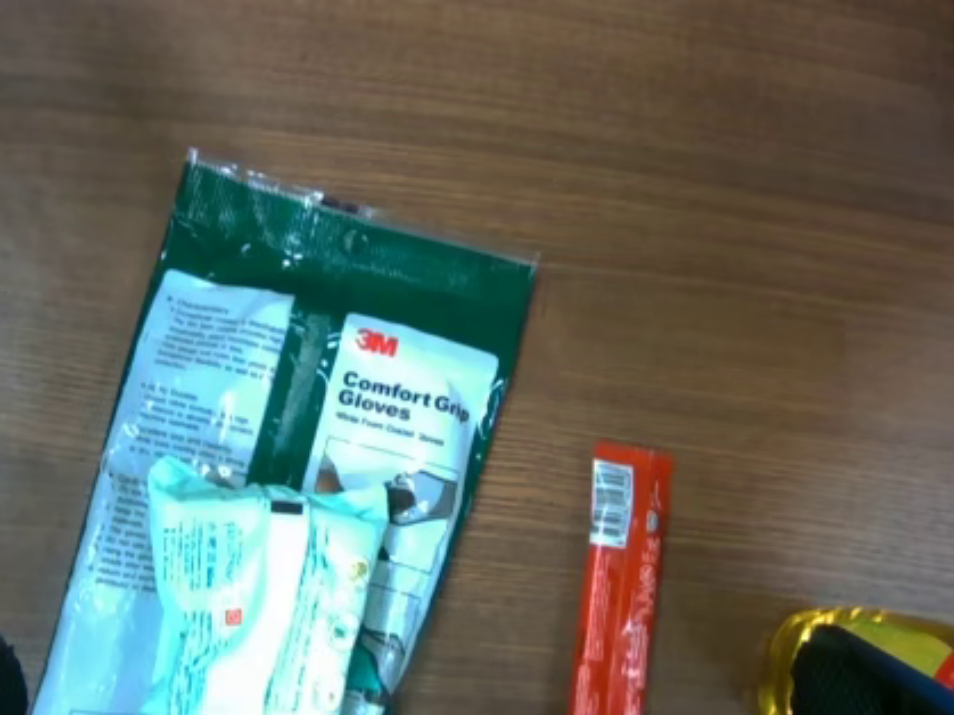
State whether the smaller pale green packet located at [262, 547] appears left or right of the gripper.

left

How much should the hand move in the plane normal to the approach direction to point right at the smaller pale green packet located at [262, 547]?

left by 47 mm; down by 71 mm

